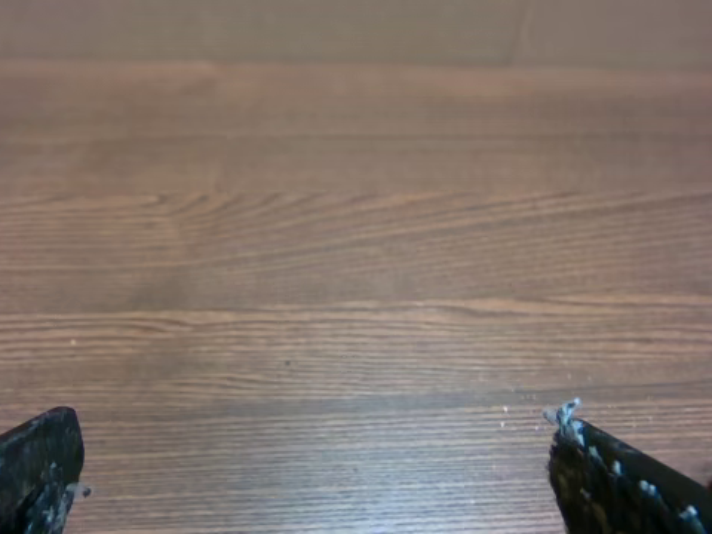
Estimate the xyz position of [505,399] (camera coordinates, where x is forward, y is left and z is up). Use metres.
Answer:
(0.299, -0.090, -0.081)

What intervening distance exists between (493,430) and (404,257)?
14.1 cm

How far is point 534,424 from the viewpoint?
0.290m

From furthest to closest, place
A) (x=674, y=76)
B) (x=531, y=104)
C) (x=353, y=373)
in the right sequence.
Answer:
(x=674, y=76)
(x=531, y=104)
(x=353, y=373)

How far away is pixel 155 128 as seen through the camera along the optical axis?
457 millimetres

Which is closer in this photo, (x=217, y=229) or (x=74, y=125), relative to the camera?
(x=217, y=229)

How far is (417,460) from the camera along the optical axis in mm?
268

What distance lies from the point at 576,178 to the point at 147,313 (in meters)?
0.392

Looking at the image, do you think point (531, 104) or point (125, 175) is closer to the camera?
point (125, 175)

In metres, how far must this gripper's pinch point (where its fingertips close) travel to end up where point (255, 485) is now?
0.180

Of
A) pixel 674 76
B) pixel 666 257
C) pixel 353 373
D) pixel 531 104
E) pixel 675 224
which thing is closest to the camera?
pixel 353 373

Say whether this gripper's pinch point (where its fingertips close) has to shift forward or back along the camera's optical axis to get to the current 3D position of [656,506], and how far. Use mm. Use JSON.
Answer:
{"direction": "back", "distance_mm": 25}

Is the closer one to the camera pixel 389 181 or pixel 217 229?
pixel 217 229

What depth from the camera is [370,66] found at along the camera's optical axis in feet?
1.914

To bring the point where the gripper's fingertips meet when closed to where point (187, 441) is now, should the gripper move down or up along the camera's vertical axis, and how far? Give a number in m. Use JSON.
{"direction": "down", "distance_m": 0.063}

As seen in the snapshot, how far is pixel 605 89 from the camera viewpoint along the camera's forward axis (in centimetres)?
59.5

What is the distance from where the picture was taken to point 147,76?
20.54 inches

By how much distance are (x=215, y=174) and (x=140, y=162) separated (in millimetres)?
71

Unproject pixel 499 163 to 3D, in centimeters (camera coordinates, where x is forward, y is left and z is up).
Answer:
(46.8, -13.5, 9.8)

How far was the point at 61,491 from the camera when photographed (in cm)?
8.4

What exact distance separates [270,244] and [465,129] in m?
0.256

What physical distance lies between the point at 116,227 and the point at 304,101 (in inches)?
9.77

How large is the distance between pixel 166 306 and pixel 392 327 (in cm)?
15.3

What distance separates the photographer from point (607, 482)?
0.080 m

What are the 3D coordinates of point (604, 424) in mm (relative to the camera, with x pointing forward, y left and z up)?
(295, -147, -94)

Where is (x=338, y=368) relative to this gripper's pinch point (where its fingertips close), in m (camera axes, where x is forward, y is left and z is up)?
(0.207, 0.004, -0.030)

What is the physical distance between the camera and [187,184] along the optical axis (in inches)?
15.95
